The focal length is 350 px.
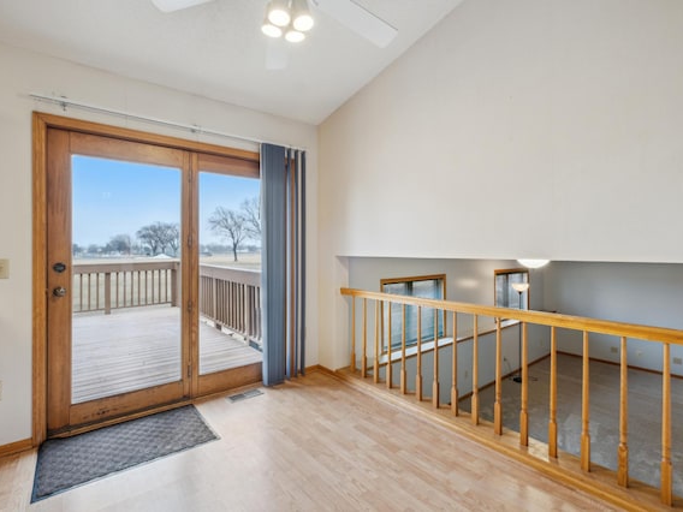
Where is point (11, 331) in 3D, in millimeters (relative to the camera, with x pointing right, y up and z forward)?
(-2085, -474, 2178)

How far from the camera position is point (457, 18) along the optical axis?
245cm

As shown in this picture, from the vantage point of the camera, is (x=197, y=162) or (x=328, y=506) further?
(x=197, y=162)

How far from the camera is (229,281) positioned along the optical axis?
128 inches

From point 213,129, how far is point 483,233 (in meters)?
2.34

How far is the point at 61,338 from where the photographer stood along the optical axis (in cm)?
241

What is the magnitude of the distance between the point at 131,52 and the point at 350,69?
1.61 metres

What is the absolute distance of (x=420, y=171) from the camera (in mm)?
2698

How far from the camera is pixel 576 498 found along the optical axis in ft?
5.88

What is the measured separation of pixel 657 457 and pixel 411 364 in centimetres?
283

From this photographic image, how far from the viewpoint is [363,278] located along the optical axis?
3905 mm

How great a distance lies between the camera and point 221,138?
120 inches

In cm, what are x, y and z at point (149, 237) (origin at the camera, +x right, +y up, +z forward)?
(-153, 15, 275)

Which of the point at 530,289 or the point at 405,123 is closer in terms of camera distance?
the point at 405,123

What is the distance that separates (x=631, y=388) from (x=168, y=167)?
727 centimetres

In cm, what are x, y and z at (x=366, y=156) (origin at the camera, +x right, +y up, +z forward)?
(23, 91, 317)

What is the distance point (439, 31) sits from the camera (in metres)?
2.57

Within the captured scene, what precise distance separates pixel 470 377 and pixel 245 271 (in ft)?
13.2

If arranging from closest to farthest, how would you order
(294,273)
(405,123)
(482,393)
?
(405,123)
(294,273)
(482,393)

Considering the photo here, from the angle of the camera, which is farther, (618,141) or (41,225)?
(41,225)

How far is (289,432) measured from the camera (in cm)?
246

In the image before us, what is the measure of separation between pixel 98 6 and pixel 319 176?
2.14 metres

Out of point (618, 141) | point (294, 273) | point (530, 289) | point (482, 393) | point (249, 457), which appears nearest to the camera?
point (618, 141)
